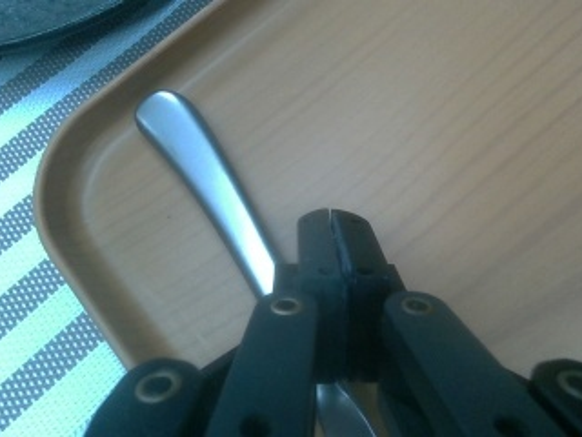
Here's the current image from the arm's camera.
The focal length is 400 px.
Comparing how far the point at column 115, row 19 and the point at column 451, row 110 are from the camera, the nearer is the point at column 451, row 110.
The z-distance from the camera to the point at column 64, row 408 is 4 in.
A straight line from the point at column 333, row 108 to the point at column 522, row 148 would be 2 in long.
